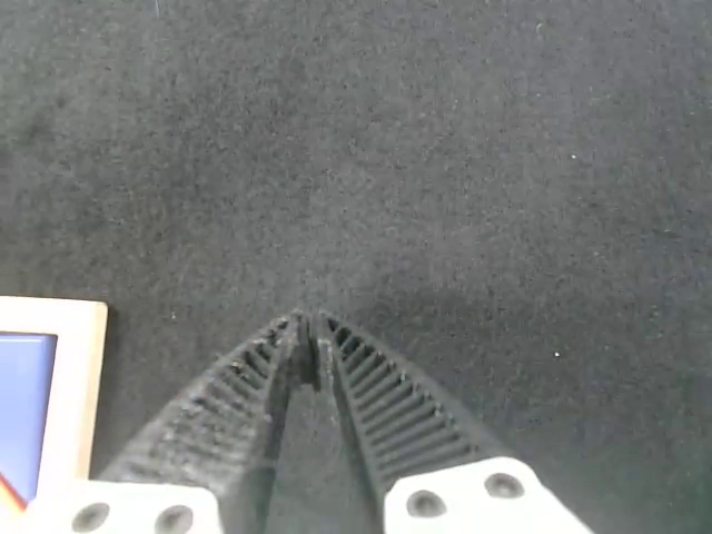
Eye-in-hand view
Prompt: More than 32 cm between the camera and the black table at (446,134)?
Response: nope

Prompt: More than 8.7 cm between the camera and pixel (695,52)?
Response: yep

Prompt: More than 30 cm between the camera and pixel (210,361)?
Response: nope

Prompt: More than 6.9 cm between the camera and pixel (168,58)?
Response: yep

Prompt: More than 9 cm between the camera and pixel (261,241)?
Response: yep

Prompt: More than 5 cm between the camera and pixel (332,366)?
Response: yep

